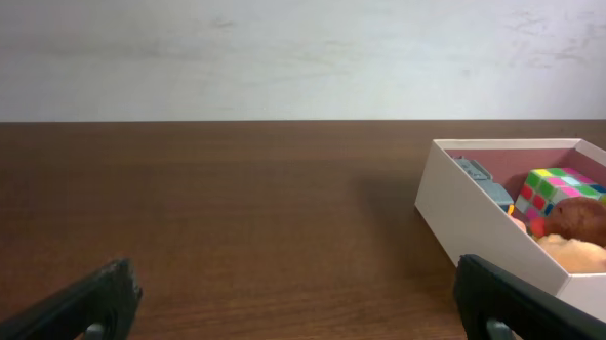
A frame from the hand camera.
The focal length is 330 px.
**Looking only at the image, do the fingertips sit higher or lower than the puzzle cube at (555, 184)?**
Lower

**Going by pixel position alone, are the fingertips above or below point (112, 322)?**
Above

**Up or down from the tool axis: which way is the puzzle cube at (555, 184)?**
Down

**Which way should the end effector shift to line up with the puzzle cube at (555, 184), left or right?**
Right

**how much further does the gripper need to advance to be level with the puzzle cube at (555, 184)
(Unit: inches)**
Approximately 9.8 in

